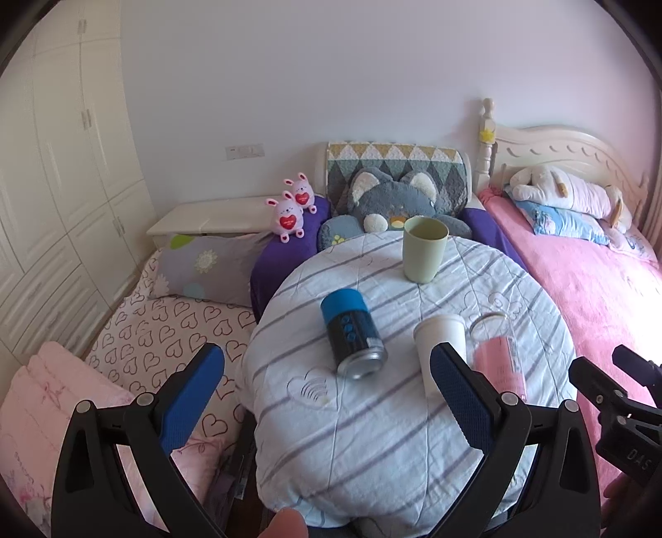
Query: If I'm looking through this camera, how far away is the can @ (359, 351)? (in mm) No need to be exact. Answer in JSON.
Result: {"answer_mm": 283}
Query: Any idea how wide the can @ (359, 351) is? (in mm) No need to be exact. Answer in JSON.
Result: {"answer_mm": 61}
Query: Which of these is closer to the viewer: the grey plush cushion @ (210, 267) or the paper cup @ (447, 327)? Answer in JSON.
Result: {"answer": "paper cup"}
